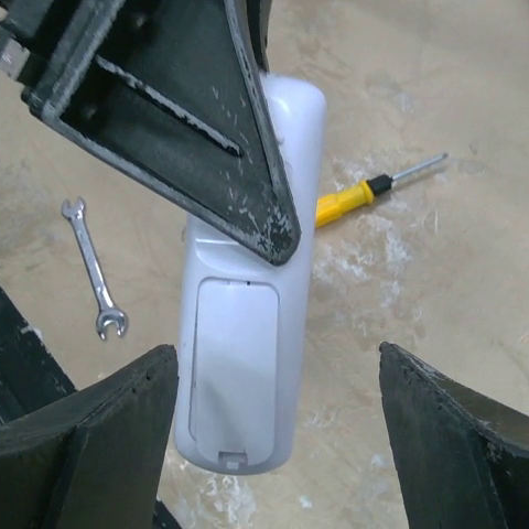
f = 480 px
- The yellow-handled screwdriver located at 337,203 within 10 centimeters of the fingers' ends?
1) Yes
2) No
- 2)
